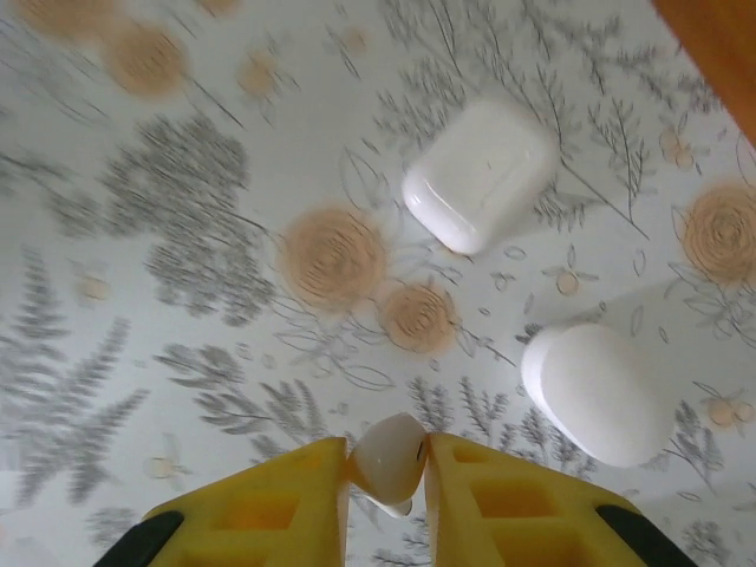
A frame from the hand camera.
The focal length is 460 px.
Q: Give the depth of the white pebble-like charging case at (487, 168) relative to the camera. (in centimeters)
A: The depth is 17 cm.
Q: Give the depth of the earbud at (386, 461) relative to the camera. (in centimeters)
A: The depth is 8 cm.
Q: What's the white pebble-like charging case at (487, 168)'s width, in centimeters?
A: Best guess: 6 cm.
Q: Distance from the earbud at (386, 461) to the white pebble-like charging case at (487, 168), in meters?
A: Somewhere around 0.12 m.
